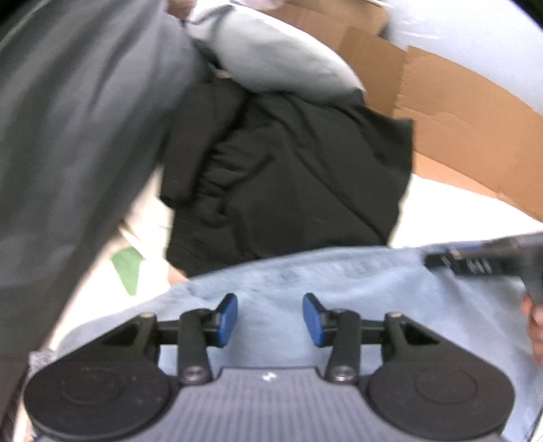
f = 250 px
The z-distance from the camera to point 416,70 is 34.5 centimeters.
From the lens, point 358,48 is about 35.0 centimeters away.
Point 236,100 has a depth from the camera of 22.4 centimeters.
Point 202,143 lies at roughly 21.3 centimeters from the camera.
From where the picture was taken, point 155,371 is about 5.5 centimeters away.
